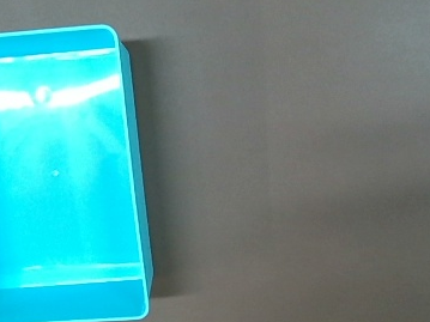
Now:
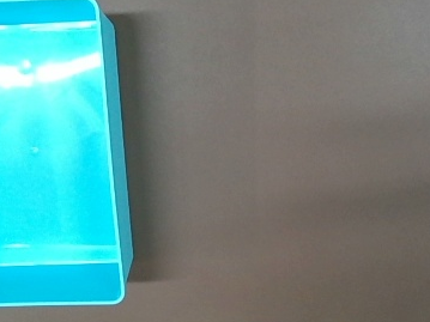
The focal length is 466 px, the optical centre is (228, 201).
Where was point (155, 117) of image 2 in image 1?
[170, 137]
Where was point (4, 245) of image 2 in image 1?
[28, 267]
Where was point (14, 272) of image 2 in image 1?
[39, 292]
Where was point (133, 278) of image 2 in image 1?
[155, 293]
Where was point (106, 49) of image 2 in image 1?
[124, 75]
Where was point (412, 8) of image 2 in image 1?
[413, 23]
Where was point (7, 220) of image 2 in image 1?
[30, 242]
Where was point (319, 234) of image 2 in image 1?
[333, 243]
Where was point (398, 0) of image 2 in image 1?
[399, 16]
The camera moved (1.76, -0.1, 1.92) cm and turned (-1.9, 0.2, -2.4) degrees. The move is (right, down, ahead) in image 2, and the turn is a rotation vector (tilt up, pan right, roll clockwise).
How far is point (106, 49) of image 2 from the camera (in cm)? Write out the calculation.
Same point in image 1: (124, 75)
Lens distortion: small
Corrected for the turn = (124, 75) rotated by (1.9, -0.2, 2.4) degrees = (127, 54)
Disparity in x = 127 - 106 = 21 px
Pixels from centre = 127 - 228 = -101 px
Depth = (focal length * move right - pixels from centre * move ahead) / disparity = (466 * 1.76 - (-101) * 1.92) / 21 = (820.16 - (-193.92)) / 21 = 1014.08 / 21 = 48.3 cm
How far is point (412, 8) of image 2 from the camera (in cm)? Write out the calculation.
Same point in image 1: (413, 23)
Lens distortion: small
Corrected for the turn = (413, 23) rotated by (1.9, -0.2, 2.4) degrees = (421, 13)
Disparity in x = 421 - 412 = 9 px, too small to triangulate
Depth by eye ≈ 53.9 cm
